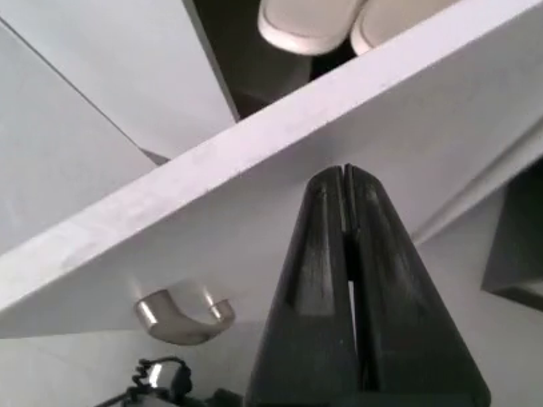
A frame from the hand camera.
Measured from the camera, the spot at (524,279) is 71.3 cm away.
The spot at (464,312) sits 92.8 cm from the camera.
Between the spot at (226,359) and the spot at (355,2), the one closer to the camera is the spot at (355,2).
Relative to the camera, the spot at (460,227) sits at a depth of 95.4 cm.
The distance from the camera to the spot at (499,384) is 88.2 cm.
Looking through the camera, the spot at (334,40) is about 33.5 cm away.
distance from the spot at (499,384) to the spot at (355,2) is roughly 87.8 cm
